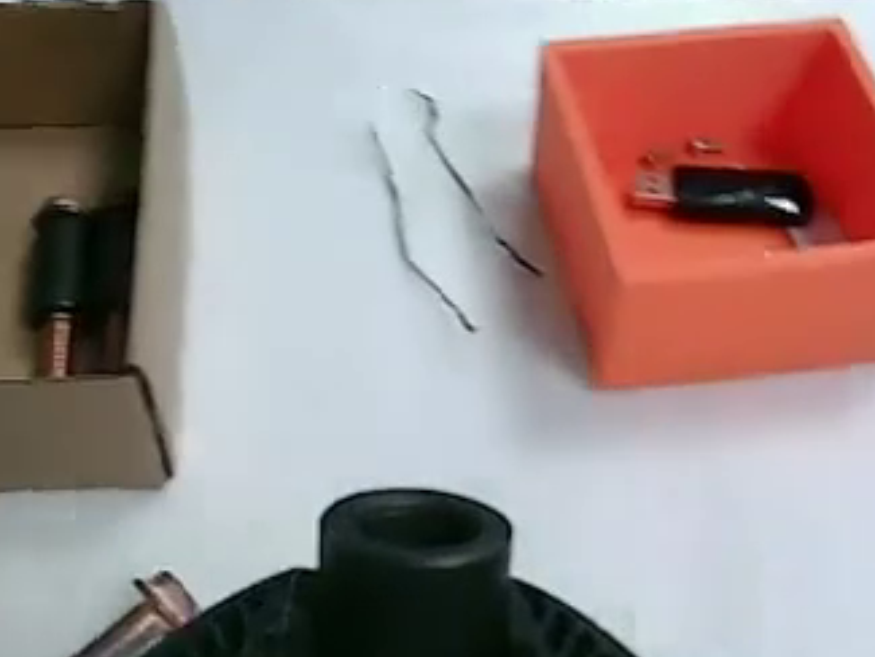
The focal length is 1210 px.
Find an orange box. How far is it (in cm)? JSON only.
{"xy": [679, 300], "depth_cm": 33.3}
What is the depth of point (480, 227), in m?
0.40
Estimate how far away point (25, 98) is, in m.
0.41
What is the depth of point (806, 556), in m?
0.34
